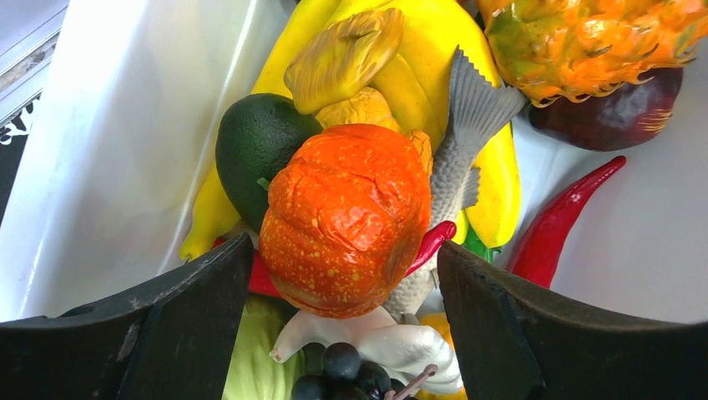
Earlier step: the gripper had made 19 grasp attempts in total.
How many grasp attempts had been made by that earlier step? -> 19 grasp attempts
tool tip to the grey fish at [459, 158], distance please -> 95 mm
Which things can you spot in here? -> A white container, an orange pumpkin-like item, a dark green avocado, a grey fish, red chillies, dark grapes, a spiky orange fruit, and several yellow items, among others.
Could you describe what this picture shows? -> Two dark gripper fingers reach into a white container filled with what look like fruit and vegetables, along with a grey fish. A wrinkled orange, pumpkin-like item sits between the fingers. Around it are yellow, green, red and dark purple items, including a bunch of dark grapes at the bottom.
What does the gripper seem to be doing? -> Picking up or placing the orange pumpkin-like item
